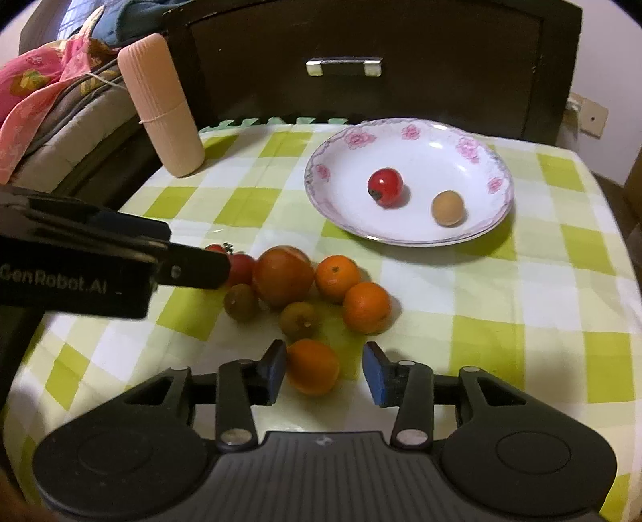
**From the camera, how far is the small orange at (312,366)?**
13.3 centimetres.

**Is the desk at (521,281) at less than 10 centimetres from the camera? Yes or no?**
No.

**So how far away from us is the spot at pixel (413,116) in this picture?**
32.5 centimetres.

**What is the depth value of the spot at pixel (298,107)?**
36.6 centimetres.

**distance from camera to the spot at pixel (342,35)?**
26.4 centimetres.

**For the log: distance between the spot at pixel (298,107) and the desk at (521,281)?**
35.0 centimetres.

